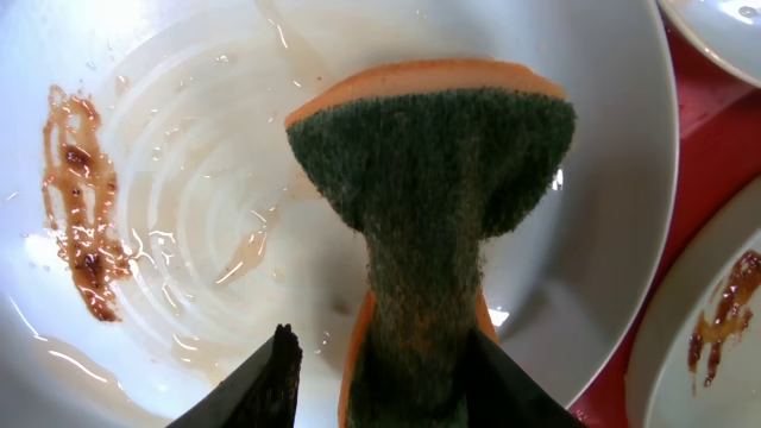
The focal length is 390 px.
Query: The sponge sideways from the fingers: how far in cm? Number only. Count right as positive.
Result: 0.9
Query: How far from the camera would you say the sponge is in cm? Number only.
Result: 6.5
Query: Would the jaws have to travel up or down in the wrist-cam image to be aimed directly at the sponge?
Result: up
